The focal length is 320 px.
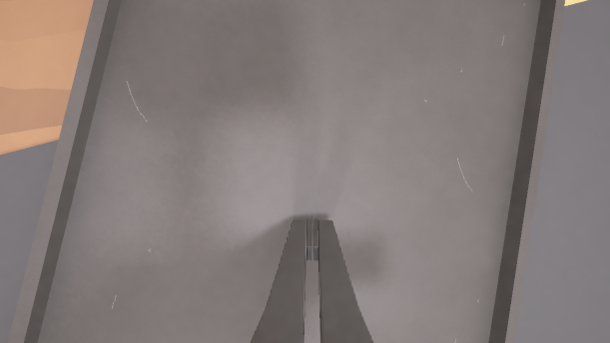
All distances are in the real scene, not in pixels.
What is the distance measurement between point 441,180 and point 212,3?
12.4cm

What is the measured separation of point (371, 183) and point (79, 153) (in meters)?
0.114

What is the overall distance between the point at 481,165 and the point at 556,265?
6.5 centimetres

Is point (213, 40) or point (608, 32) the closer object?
point (213, 40)

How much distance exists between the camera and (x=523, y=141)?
0.151m

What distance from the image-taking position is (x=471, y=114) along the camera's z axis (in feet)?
0.490

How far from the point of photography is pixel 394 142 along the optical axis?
0.142 meters

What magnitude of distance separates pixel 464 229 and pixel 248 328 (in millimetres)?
103

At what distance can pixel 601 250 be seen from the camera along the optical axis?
163 mm

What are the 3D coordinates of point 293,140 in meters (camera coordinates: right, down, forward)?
(-0.005, -0.013, 0.134)

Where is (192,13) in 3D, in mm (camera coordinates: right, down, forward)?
(-45, -63, 129)

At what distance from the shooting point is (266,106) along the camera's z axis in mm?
133

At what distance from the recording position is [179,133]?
0.127m

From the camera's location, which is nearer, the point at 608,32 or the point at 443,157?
the point at 443,157

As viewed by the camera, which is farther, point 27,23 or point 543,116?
point 543,116

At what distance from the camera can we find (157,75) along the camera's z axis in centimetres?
12.6

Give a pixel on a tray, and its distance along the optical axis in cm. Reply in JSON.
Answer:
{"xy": [285, 143], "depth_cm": 13.4}

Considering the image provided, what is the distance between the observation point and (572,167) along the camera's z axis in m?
0.162
